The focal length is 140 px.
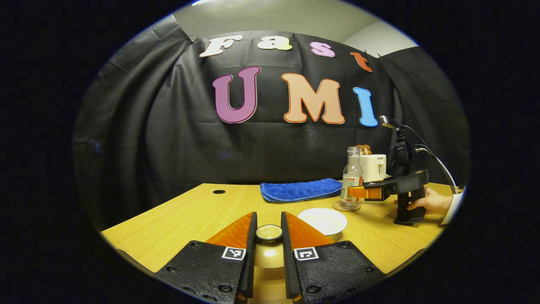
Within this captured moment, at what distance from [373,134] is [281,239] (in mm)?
846

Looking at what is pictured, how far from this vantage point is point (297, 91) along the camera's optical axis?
59.2 centimetres

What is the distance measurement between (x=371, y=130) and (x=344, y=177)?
22.61 inches

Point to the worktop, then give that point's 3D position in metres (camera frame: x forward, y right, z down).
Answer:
[190, 215], at (0.270, -0.201, 0.175)

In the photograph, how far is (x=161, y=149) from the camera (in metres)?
0.492

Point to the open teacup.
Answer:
(322, 221)

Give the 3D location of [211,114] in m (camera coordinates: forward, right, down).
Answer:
(0.589, -0.276, -0.223)

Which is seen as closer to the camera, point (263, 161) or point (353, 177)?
point (353, 177)

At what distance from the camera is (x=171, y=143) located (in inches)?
20.67

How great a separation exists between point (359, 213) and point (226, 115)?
65.3 centimetres

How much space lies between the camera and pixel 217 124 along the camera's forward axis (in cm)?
59.6

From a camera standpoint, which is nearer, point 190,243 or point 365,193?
point 190,243

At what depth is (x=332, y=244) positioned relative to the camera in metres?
0.066

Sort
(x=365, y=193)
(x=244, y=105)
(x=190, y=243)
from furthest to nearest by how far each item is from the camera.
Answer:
(x=244, y=105) → (x=365, y=193) → (x=190, y=243)

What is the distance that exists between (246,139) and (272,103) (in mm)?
229

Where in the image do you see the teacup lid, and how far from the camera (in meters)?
(269,232), 0.107 meters

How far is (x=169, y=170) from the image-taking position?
520 mm

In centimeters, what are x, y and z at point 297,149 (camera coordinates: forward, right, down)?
(62.0, 13.3, -2.9)

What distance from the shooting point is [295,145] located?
2.026 feet

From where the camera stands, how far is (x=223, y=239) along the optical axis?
8.4 centimetres
